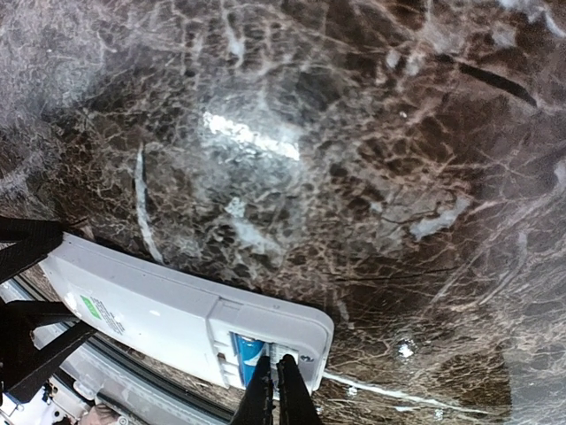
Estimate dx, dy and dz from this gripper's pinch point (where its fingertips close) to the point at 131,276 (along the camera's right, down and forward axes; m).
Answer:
(-0.050, -0.030, 0.001)

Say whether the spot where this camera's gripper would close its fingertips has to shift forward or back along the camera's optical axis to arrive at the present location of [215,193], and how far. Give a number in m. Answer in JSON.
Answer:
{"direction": "back", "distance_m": 0.018}

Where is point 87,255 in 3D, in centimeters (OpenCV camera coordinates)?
(-7.3, 1.7, 10.2)

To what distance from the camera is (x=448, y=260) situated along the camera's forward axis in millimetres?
65

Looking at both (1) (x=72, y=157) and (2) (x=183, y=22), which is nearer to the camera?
(2) (x=183, y=22)

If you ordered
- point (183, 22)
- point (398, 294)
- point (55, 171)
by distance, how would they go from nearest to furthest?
point (183, 22), point (398, 294), point (55, 171)

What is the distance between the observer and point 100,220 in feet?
0.335

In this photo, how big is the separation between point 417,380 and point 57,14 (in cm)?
17.4

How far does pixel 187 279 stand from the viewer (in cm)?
9.4

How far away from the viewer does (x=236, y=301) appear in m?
0.088

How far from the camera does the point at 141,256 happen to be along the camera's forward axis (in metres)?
0.105

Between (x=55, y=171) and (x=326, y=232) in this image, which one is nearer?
(x=326, y=232)

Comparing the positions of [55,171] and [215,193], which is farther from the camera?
[55,171]

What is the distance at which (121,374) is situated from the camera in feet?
0.749

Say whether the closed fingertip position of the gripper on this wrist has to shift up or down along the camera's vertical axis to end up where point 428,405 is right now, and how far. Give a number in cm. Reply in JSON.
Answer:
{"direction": "down", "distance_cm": 3.7}

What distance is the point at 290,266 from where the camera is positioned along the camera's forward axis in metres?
0.082

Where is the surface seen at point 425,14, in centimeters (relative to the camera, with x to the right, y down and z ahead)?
(2.6, -3.4, 3.9)

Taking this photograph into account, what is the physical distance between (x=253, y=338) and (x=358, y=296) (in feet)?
0.109

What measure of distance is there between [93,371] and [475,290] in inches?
16.08

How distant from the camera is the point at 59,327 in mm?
234

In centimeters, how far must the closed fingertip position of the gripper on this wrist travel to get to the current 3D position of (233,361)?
1.5

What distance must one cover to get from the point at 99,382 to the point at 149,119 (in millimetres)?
449

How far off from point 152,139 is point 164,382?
0.205m

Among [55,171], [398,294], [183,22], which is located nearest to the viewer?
[183,22]

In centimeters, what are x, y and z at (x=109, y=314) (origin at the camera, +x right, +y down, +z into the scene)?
(-6.9, 4.2, 10.9)

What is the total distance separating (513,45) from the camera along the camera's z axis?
1.41 inches

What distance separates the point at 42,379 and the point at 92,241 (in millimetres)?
93
